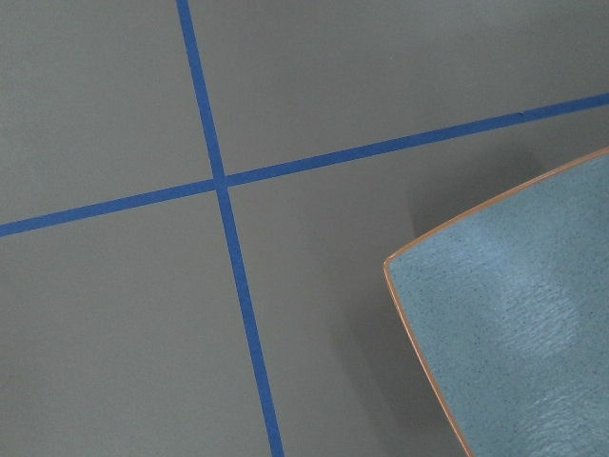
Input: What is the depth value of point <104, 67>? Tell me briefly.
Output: Maybe 38.8cm.
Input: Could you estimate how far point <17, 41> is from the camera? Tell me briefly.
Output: Estimated at 38.9cm.
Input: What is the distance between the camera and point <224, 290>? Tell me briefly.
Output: It's 37.9cm away.
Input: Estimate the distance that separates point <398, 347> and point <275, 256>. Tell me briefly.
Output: Around 13.1cm.
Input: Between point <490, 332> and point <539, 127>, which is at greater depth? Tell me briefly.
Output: Point <539, 127> is further.
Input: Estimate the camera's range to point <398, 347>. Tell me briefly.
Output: It's 37.7cm away.
